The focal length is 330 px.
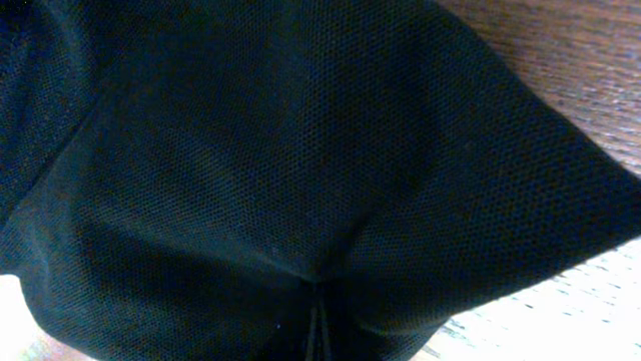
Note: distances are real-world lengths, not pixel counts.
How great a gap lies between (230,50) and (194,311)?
0.262 ft

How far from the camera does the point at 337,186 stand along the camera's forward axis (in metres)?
0.08

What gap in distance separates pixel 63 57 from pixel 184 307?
9.6 centimetres

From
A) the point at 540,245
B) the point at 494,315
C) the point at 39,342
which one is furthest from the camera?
the point at 39,342

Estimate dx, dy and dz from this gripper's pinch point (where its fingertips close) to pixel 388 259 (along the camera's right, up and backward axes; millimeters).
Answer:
(17, 16, 17)

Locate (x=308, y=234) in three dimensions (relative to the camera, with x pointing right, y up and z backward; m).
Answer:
(-0.002, -0.014, -0.081)

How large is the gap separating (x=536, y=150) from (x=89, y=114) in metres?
0.14

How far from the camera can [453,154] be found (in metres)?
0.07

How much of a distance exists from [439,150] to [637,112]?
0.04 metres

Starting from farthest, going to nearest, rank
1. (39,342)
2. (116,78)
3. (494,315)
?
1. (39,342)
2. (116,78)
3. (494,315)

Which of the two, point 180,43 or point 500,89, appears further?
point 180,43

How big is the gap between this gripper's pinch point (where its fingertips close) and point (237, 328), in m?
0.03

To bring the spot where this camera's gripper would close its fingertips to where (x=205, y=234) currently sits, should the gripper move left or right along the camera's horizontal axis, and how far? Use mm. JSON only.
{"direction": "left", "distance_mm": 31}

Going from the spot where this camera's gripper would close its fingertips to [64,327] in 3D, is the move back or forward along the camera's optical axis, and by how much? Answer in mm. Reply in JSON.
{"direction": "forward", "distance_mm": 20}

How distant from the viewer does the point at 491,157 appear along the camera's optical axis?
2.60 inches

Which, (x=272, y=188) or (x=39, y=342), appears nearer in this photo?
(x=272, y=188)

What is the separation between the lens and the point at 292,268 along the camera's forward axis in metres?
0.09

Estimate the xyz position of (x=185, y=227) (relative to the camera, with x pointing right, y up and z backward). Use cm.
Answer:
(-3.8, -1.4, -9.3)

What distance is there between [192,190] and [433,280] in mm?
67

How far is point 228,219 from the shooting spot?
3.41 inches

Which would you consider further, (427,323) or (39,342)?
(39,342)

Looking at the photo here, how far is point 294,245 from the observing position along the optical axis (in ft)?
0.27

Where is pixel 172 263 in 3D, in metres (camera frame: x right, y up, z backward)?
(-0.045, -0.026, -0.101)

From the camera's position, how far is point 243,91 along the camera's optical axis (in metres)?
0.09

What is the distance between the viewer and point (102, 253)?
102 millimetres

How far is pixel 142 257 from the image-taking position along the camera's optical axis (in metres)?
0.10
